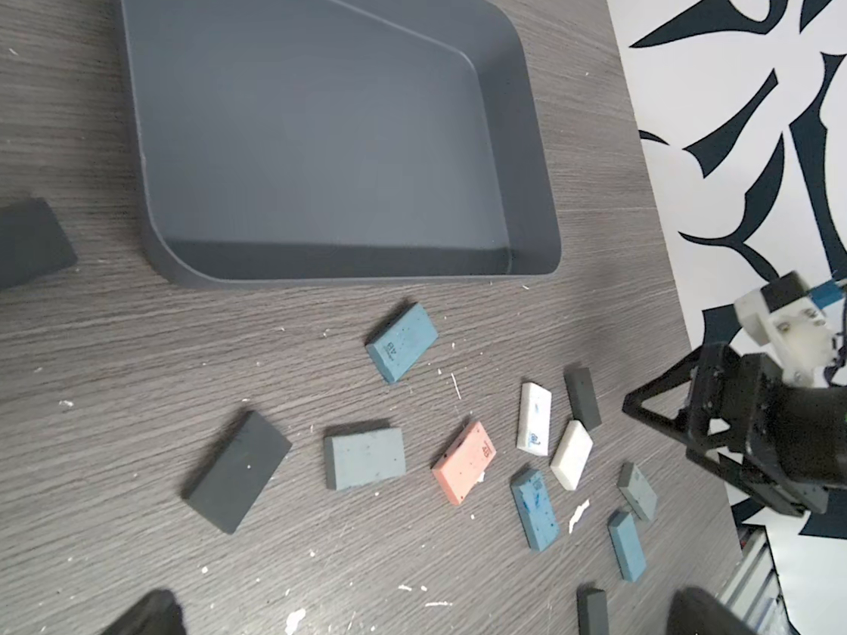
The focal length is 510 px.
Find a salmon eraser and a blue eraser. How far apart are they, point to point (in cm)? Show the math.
Salmon eraser: pixel (460, 469), depth ≈ 30.9 cm
Blue eraser: pixel (410, 337), depth ≈ 30.1 cm
Offset in the image plane ≈ 8.2 cm
Depth offset = 30.9 - 30.1 = 0.8 cm
Distance = √(offset in the image plane² + depth offset²) = √(8.2² + 0.8²) = 8.2 cm
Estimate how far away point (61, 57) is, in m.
0.214
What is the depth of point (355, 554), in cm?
26.3
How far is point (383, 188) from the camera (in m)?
0.317
